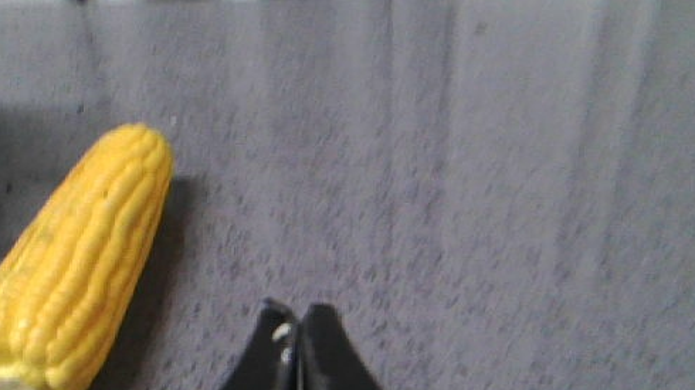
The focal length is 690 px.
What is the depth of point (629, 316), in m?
0.281
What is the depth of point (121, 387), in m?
0.259
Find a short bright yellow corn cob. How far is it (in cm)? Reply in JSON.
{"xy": [39, 332], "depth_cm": 22.8}
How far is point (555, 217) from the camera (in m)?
0.339
